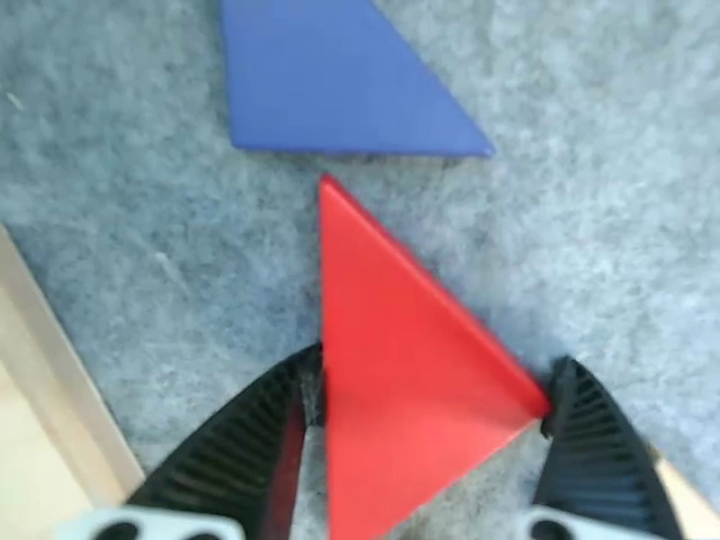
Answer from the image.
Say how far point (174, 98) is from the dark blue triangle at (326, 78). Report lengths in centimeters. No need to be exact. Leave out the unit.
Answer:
3
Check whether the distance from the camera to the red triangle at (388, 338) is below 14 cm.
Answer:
Yep
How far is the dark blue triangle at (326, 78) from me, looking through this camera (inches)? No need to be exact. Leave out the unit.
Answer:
3
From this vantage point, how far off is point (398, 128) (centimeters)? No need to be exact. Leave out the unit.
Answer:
8
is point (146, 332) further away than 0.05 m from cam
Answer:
Yep
